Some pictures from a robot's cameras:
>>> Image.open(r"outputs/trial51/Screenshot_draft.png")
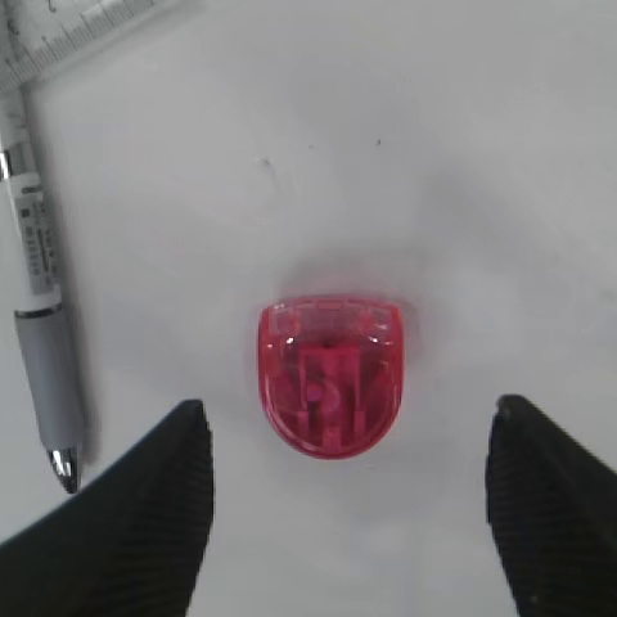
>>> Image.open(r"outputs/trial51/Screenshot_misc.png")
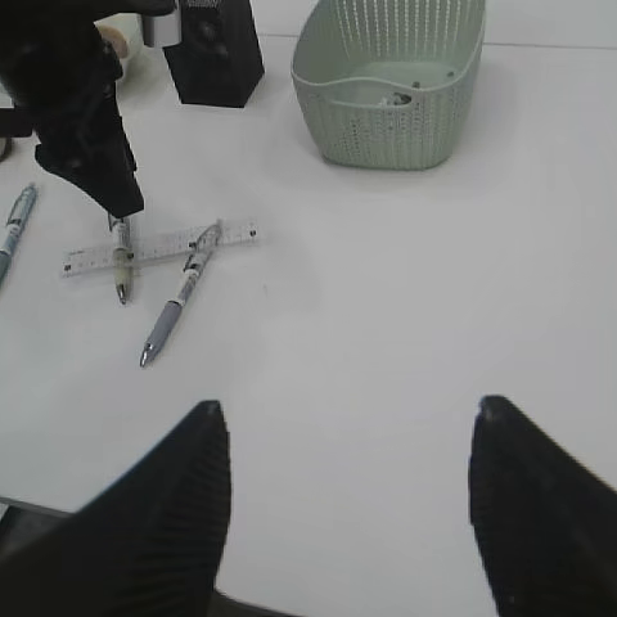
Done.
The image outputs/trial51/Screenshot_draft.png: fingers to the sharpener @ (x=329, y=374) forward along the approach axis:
3 cm.
